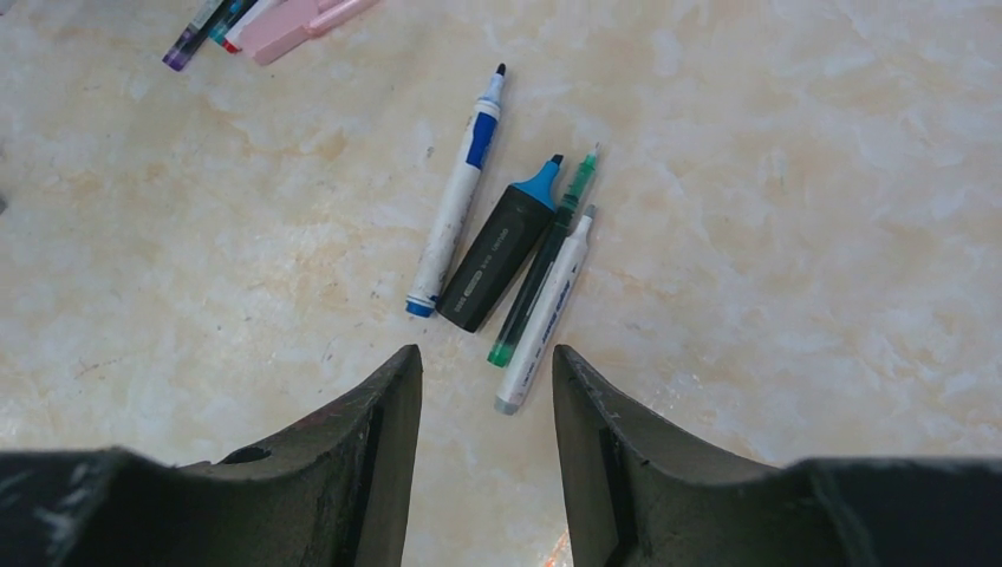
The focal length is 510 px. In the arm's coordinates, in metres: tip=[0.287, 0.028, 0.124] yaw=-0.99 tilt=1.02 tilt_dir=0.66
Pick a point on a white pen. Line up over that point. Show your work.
White pen: at (565, 271)
Where the gripper would land: (518, 360)
Gap right in the image ≈ 0.023 m
Gap up in the image ≈ 0.044 m
Image right, in the arm's axes = (cos(yaw), sin(yaw)) = (cos(-0.99), sin(-0.99)) = (0.549, -0.836)
Image up, in the arm's axes = (-sin(yaw), cos(yaw)) = (0.836, 0.549)
Move = gap right × image right + gap up × image up = 0.023 × (0.549, -0.836) + 0.044 × (0.836, 0.549) = (0.049, 0.005) m
New position = tip + move = (0.287, 0.028) + (0.049, 0.005) = (0.336, 0.033) m
Length of the move = √(0.049² + 0.005²) = 0.049 m
Lined up to begin with (within 0.02 m)? 0.049 ≥ 0.02, so no
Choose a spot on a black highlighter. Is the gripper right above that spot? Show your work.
Black highlighter: at (520, 219)
Where the gripper would land: (518, 360)
Gap right in the image ≈ 0.002 m
Gap up in the image ≈ 0.068 m
Image right, in the arm's axes = (cos(yaw), sin(yaw)) = (cos(-0.99), sin(-0.99)) = (0.549, -0.836)
Image up, in the arm's axes = (-sin(yaw), cos(yaw)) = (0.836, 0.549)
Move = gap right × image right + gap up × image up = 0.002 × (0.549, -0.836) + 0.068 × (0.836, 0.549) = (0.058, 0.036) m
New position = tip + move = (0.287, 0.028) + (0.058, 0.036) = (0.345, 0.064) m
Length of the move = √(0.058² + 0.036²) = 0.068 m
Lined up (within 0.02 m)? 0.068 ≥ 0.02, so no
